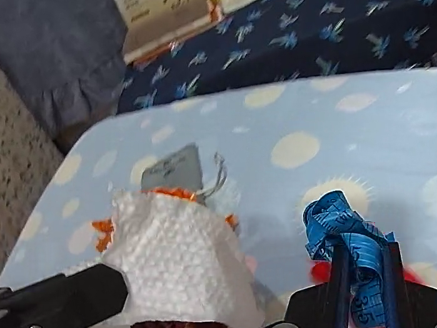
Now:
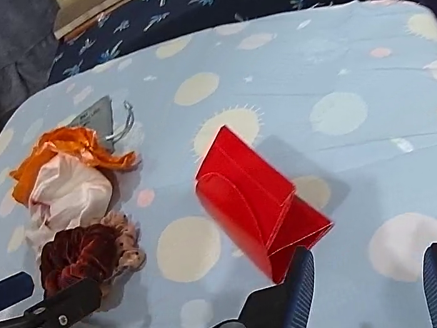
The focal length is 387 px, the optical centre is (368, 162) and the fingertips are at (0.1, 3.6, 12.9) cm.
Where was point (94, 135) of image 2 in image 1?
[193, 197]
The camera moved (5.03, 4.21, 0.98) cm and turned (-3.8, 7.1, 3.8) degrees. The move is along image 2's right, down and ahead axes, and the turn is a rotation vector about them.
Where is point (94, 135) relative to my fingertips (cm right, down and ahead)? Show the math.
Same point in image 1: (193, 197)
Lens distortion: too large to triangulate
Estimated depth: about 25.4 cm
Right of the camera: about -22.0 cm
Down from the camera: about -2.2 cm
From the fingertips = (right, down, depth) - fingertips = (-22.0, -2.2, 25.4) - (0.1, 3.6, 12.9) = (-22.1, -5.8, 12.5) cm
Would closing now pinch that exact spot? no
